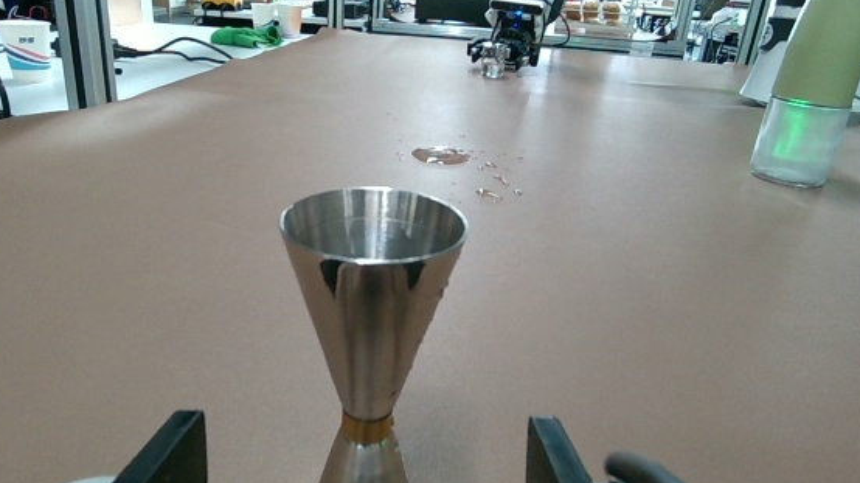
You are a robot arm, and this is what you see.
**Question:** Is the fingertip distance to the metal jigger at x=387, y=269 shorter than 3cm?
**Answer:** no

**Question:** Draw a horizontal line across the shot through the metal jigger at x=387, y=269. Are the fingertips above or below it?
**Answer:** below

